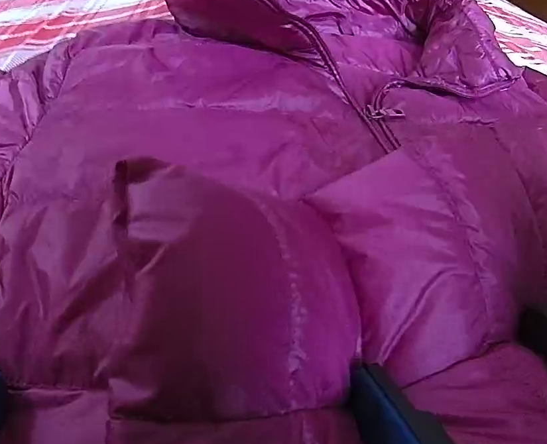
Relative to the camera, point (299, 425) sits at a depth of 8.6 cm.
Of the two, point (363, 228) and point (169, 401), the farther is point (363, 228).
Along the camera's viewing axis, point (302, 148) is 16.7 cm out.
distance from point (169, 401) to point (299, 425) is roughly 3.1 cm
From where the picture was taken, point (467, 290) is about 11.6 cm away.
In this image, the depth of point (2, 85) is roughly 17.9 cm.
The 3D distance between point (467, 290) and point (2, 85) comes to 23.5 cm.
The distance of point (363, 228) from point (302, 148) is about 5.5 cm.
